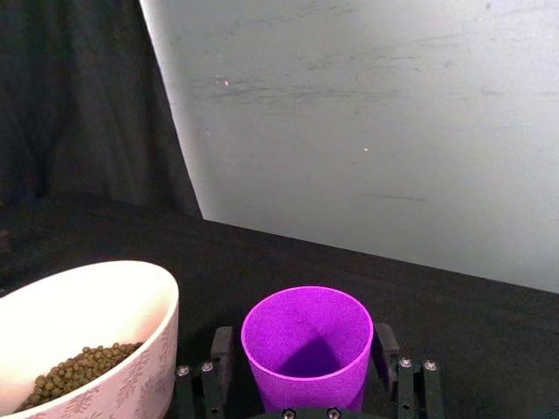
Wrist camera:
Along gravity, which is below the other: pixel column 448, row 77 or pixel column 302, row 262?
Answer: pixel column 302, row 262
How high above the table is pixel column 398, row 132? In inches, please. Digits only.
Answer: 1.6
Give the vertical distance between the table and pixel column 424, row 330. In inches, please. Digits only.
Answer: 0.0
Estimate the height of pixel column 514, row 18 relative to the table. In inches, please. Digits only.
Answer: 7.7
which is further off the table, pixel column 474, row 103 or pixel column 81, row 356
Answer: pixel column 474, row 103
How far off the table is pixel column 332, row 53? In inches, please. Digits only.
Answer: 7.0
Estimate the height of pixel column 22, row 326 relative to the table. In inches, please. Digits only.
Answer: 3.0
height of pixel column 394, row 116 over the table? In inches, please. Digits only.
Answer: 2.7
